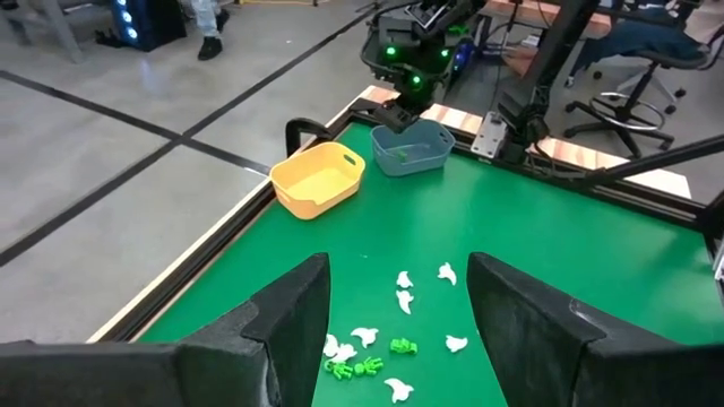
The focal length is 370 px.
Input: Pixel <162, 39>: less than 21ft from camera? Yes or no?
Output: yes
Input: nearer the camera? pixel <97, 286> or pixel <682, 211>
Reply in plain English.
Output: Pixel <682, 211> sits closer.
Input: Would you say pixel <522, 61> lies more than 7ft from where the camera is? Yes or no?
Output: yes
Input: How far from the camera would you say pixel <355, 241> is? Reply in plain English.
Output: 2ft, roughly.
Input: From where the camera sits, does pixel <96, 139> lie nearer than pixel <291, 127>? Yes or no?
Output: no
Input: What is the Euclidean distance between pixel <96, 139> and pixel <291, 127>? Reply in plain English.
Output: Around 7ft, point to point.
